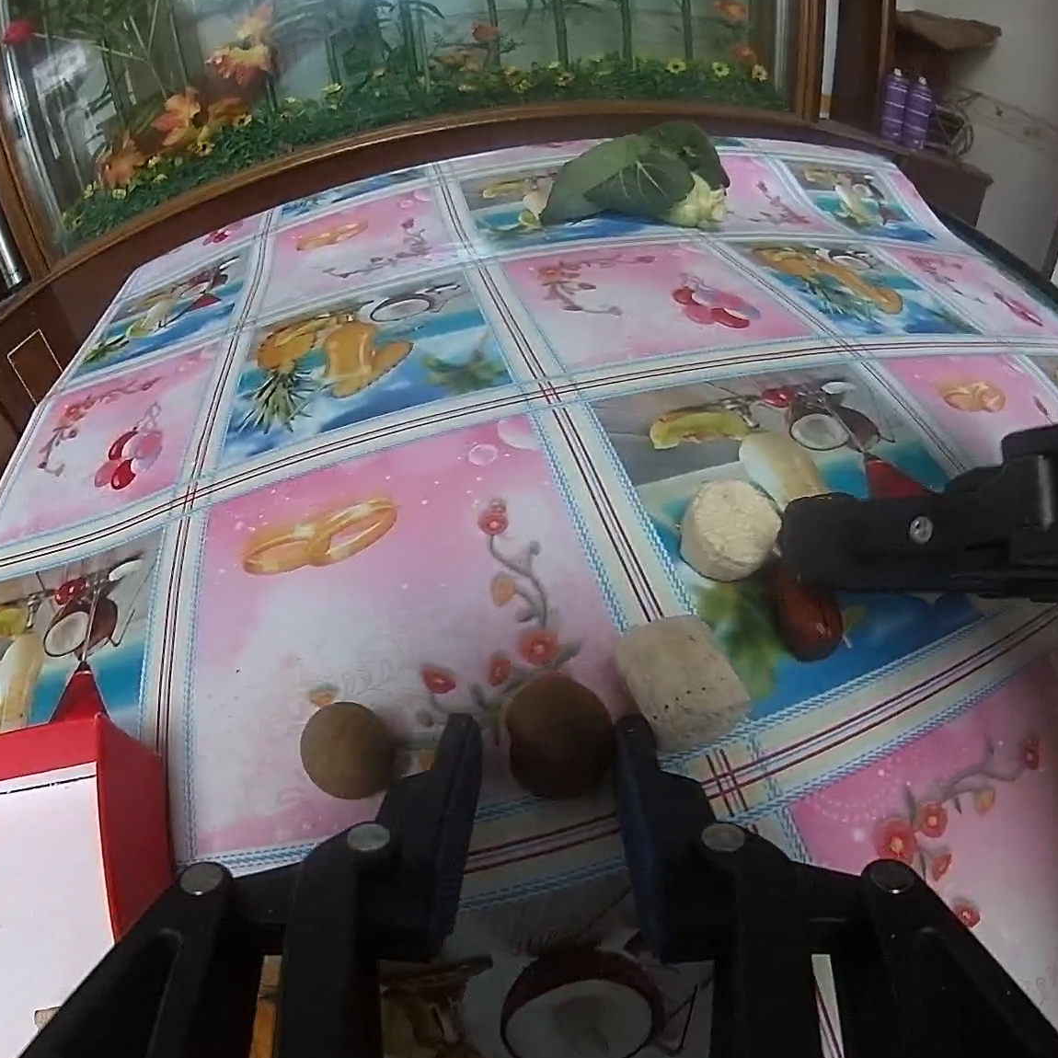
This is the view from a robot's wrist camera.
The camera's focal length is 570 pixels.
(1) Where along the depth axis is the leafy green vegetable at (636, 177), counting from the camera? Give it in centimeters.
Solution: Roughly 29.7 cm.
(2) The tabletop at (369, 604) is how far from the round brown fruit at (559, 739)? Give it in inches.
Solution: Roughly 2.9 in.
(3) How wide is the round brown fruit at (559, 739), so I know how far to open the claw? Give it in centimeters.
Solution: Roughly 2.2 cm.
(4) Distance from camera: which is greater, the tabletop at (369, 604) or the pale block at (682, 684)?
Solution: The tabletop.
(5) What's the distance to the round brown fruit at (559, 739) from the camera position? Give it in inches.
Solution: Roughly 4.4 in.
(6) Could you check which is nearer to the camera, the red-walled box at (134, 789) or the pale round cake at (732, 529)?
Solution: The red-walled box.
